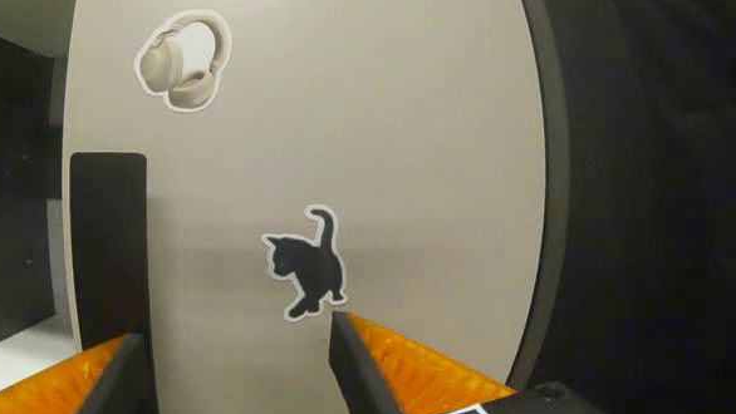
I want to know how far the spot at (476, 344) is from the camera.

approximately 21cm

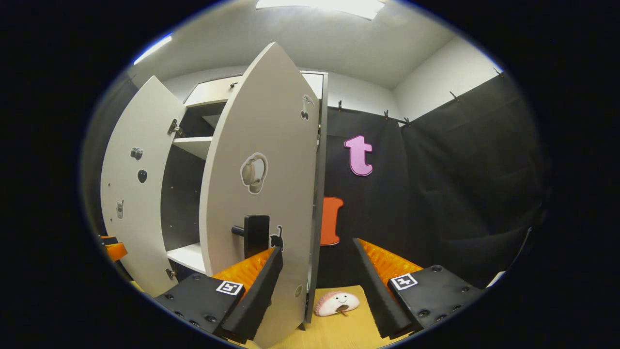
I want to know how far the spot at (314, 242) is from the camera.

approximately 30cm

